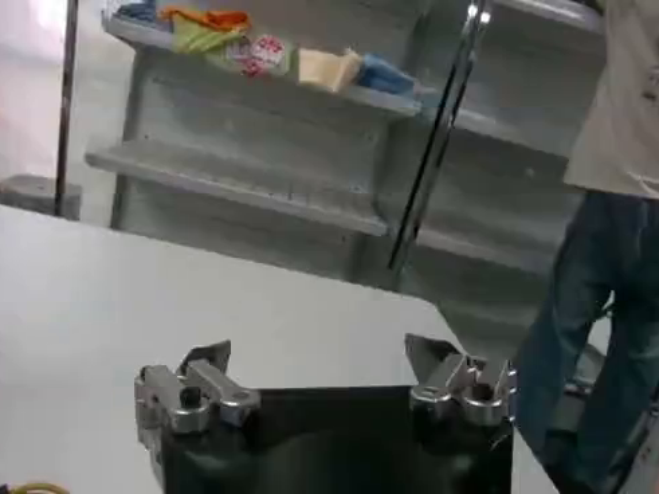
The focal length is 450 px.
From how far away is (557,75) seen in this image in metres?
1.399

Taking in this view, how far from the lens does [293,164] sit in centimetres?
162.9

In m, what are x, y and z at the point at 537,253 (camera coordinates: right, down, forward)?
(0.665, 0.020, 1.447)

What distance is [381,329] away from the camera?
554mm

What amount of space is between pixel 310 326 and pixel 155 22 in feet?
3.595

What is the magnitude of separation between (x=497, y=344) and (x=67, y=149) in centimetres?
168.1

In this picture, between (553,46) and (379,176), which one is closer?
(553,46)

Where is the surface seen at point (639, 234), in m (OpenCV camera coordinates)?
(0.840, -0.034, 1.231)

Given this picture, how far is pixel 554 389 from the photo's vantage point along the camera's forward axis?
133.0 centimetres

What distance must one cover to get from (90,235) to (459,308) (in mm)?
1505

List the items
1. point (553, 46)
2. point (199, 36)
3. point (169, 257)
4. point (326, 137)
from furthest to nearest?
1. point (326, 137)
2. point (553, 46)
3. point (199, 36)
4. point (169, 257)

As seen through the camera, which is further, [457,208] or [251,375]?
[457,208]

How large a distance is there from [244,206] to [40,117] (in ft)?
3.102

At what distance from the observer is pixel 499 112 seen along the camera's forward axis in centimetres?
138.0

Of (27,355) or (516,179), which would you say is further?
(516,179)

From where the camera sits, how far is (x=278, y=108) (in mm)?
1562

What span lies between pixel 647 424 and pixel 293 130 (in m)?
1.569

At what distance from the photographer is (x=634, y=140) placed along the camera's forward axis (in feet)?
3.990

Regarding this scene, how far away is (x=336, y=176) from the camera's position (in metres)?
1.650

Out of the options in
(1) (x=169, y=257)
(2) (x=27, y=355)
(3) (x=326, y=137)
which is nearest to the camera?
(2) (x=27, y=355)

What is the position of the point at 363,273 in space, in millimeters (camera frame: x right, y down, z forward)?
(126, 101, 1711)

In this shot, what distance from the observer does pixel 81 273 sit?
481mm

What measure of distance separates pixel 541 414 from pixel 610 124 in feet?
2.807
